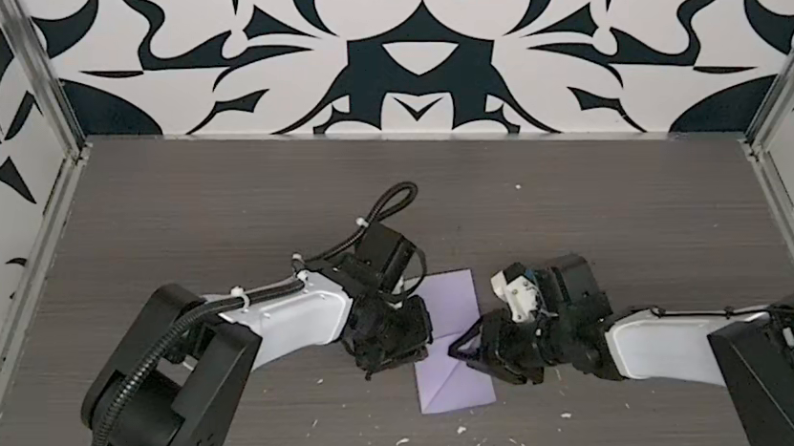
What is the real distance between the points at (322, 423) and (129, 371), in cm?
43.1
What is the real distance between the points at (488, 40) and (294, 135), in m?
0.375
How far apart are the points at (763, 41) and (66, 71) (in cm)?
112.1
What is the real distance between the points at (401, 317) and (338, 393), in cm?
15.6
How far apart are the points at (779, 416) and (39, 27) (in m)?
1.101
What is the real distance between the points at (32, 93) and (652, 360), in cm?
101.3
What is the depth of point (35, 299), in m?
1.067
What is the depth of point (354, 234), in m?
0.817
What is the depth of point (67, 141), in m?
1.255
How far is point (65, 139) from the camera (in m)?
1.253
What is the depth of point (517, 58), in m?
1.172
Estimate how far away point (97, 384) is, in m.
0.535
